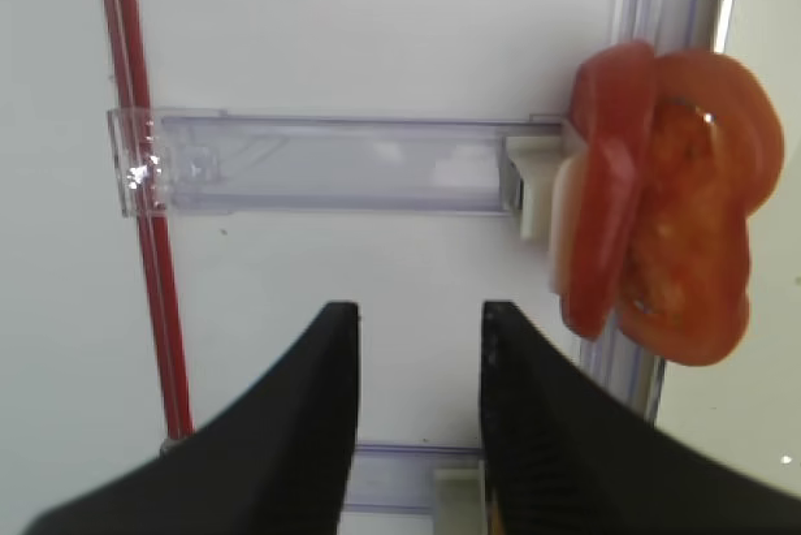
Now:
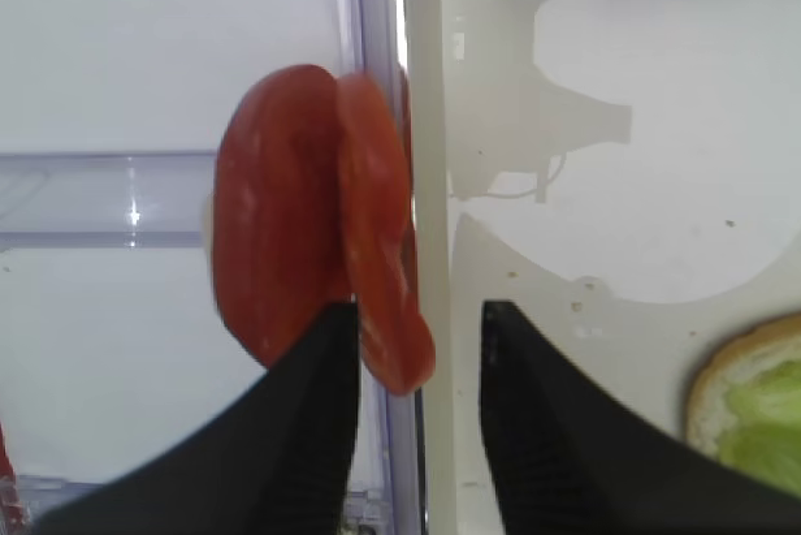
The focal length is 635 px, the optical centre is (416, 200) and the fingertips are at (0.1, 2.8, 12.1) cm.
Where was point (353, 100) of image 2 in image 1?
[727, 78]
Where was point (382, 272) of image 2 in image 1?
[732, 244]
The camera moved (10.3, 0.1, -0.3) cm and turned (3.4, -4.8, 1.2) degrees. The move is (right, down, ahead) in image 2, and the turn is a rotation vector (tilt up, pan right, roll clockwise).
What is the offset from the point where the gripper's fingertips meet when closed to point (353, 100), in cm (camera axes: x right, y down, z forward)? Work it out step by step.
In image 1: (727, 78)
Lens distortion: small
Corrected for the turn = (727, 78) rotated by (-3.4, 4.8, -1.2) degrees = (790, 105)
Shift in x = 790 − 353 = 437 px
Pixels from centre = 790 − 416 = 374 px
Depth = (focal length × move right − pixels from centre × move ahead) / shift = (635 × 10.3 − 374 × (-0.3)) / 437 = (6540.5 − (-112.2)) / 437 = 6652.7 / 437 = 15.2 cm
Right of the camera = (x − centre x) × depth / focal length = (353 − 416) × 15.2 / 635 = -1.5 cm
Down from the camera = (y − centre y) × depth / focal length = (100 − 200) × 15.2 / 635 = -2.4 cm
Offset = (right, down, depth) − fingertips = (-1.5, -2.4, 15.2) − (0.1, 2.8, 12.1) = (-1.6, -5.2, 3.1) cm
Would the fingertips close on that exact spot? no
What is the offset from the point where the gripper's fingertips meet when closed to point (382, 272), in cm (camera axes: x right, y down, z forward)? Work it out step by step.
In image 1: (732, 244)
Lens distortion: small
Corrected for the turn = (732, 244) rotated by (-3.4, 4.8, -1.2) degrees = (805, 278)
Shift in x = 805 − 382 = 423 px
Pixels from centre = 805 − 416 = 389 px
Depth = (focal length × move right − pixels from centre × move ahead) / shift = (635 × 10.3 − 389 × (-0.3)) / 423 = (6540.5 − (-116.7)) / 423 = 6657.2 / 423 = 15.7 cm
Right of the camera = (x − centre x) × depth / focal length = (382 − 416) × 15.7 / 635 = -0.8 cm
Down from the camera = (y − centre y) × depth / focal length = (272 − 200) × 15.7 / 635 = 1.8 cm
Offset = (right, down, depth) − fingertips = (-0.8, 1.8, 15.7) − (0.1, 2.8, 12.1) = (-0.9, -1.0, 3.6) cm
Would the fingertips close on that exact spot? no
